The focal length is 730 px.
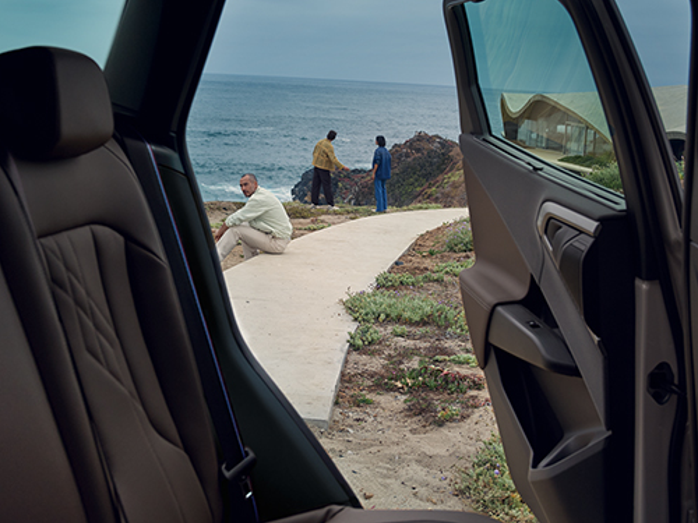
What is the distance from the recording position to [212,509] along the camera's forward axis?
171cm

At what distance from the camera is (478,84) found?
240cm

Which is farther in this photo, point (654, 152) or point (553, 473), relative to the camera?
point (553, 473)

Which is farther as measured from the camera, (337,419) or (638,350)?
(337,419)

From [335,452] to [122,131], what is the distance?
237 cm

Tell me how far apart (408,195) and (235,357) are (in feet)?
74.4

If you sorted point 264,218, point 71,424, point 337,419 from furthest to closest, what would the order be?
point 264,218
point 337,419
point 71,424

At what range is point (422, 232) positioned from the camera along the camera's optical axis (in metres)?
9.88

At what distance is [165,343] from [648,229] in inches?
42.5

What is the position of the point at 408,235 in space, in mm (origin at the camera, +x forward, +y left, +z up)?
(9675, -781, 351)

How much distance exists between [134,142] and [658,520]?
1.45 metres

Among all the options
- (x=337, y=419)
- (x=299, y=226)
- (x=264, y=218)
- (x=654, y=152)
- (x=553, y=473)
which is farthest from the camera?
(x=299, y=226)

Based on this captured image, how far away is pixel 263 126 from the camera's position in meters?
62.0

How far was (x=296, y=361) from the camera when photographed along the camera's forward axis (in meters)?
4.96

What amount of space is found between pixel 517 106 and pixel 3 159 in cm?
150

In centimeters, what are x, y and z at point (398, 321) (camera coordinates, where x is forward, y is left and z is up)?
(595, -40, -49)

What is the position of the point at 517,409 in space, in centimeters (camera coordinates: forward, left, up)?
(209, -48, -42)

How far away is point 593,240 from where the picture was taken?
1.60 m

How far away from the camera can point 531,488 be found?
6.46 feet

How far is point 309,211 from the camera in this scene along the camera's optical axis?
13796 millimetres

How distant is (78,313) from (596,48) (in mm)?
1228

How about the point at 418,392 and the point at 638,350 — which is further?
the point at 418,392

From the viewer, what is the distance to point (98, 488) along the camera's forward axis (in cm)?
131
